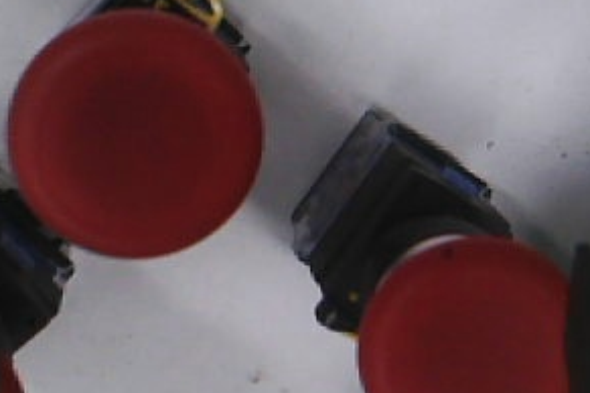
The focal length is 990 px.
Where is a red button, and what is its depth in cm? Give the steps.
Location: (136, 128)
Edges: (9, 133), (262, 133)
Apparent size = 262 − 9 = 253 px
Real size ≈ 3.8 cm
Distance from the camera = focal length × real size ÷ apparent size = 990 × 3.8 ÷ 253 = 14.9 cm
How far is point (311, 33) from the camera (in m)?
0.23
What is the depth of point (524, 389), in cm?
16.7
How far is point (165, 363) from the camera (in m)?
0.24
